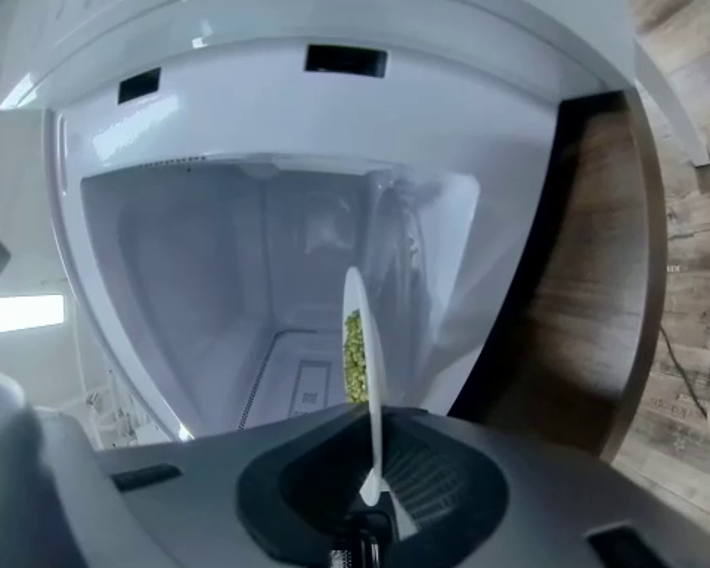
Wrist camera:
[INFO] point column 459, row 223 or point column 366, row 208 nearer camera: point column 459, row 223
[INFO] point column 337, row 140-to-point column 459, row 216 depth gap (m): 0.023
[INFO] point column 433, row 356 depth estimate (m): 0.111
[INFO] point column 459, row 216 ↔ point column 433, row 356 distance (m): 0.073
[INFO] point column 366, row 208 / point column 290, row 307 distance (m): 0.210
